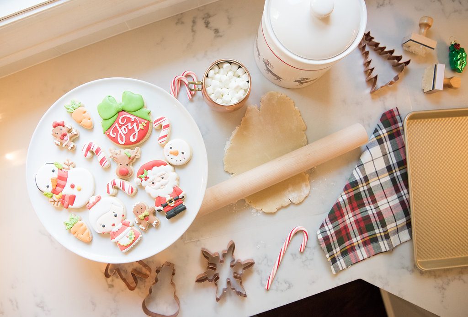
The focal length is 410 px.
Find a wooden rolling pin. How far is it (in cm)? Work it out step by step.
Location: (283, 169)
Edges: (200, 208), (364, 131)
Size in pixels = √((364 − 200)² + (208 − 131)²) = 181 px
Physical size ≈ 33.1 cm
Depth = focal length × physical size / size in pixels = 410 × 33.1 / 181 = 75.0 cm
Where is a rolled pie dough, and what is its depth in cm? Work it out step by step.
Location: (268, 146)
Edges: (267, 93), (272, 212)
Size in pixels = √((272 − 267)² + (212 − 93)²) = 119 px
Physical size ≈ 23.3 cm
Depth = focal length × physical size / size in pixels = 410 × 23.3 / 119 = 80.3 cm
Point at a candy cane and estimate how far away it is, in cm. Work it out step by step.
Location: (284, 250)
Edges: (265, 289), (303, 227)
Size in pixels = √((303 − 265)² + (289 − 227)²) = 73 px
Physical size ≈ 14.0 cm
Depth = focal length × physical size / size in pixels = 410 × 14.0 / 73 = 78.6 cm
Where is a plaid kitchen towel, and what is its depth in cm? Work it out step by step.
Location: (371, 200)
Edges: (342, 269), (398, 112)
Size in pixels = √((398 − 342)² + (269 − 112)²) = 167 px
Physical size ≈ 32.5 cm
Depth = focal length × physical size / size in pixels = 410 × 32.5 / 167 = 79.8 cm
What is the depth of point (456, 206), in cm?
80.0
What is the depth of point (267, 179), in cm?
73.6
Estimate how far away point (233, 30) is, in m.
0.818
